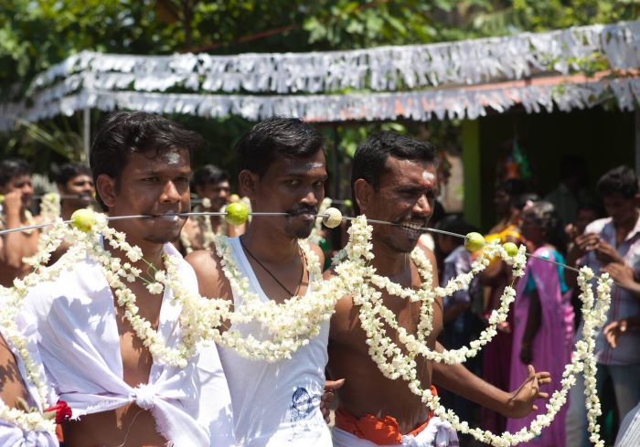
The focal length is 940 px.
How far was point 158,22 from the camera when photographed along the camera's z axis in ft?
40.3

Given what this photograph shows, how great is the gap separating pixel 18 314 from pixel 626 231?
455 cm

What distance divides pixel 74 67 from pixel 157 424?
6.84m

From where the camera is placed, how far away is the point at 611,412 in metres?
6.46

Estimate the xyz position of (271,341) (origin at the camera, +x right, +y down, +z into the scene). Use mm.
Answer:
(-177, 426, 3389)

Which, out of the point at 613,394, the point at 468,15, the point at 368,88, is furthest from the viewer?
the point at 468,15

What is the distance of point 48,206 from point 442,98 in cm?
353

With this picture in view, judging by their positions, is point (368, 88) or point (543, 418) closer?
point (543, 418)

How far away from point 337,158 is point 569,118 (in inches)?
149

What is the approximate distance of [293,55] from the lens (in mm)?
8578

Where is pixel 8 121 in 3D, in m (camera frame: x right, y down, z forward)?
(-3.81, -1.25, 11.46)

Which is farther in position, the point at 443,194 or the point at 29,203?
the point at 443,194

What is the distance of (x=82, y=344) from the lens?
3059 millimetres

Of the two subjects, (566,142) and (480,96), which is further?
(566,142)

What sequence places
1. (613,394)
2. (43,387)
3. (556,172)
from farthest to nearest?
(556,172)
(613,394)
(43,387)

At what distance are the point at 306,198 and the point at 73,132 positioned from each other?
31.2 feet

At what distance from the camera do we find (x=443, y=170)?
1066 centimetres

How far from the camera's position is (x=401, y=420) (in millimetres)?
3836

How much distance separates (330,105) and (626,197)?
3.17m

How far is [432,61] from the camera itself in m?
8.21

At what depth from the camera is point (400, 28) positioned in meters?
11.3

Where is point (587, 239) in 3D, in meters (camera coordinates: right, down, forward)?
(1.71, 0.11, 6.01)

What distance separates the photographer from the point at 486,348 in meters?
7.45
